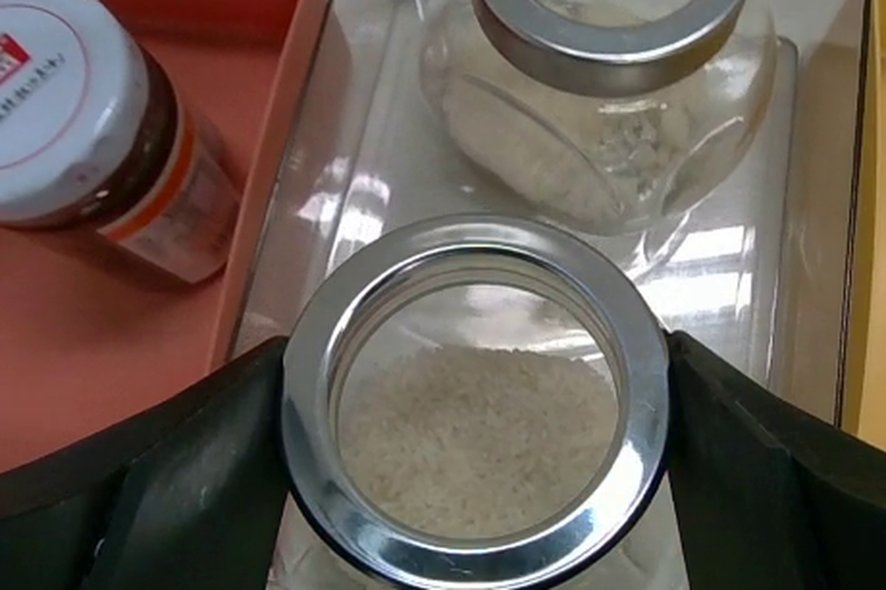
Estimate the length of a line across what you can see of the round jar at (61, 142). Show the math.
True size ≈ 5.7 cm
Edge pixels: (33, 229), (105, 7)
Apparent size = √((105 - 33)² + (229 - 7)²) = 233 px
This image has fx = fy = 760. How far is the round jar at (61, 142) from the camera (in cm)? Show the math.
Depth = focal length × true size / apparent size = 760 × 5.7 / 233 = 18.6 cm
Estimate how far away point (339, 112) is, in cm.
27.4
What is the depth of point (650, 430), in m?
0.121
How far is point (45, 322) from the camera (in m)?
0.260
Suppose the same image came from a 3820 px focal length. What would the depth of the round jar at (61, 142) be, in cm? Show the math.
Depth = focal length × true size / apparent size = 3820 × 5.7 / 233 = 93.5 cm
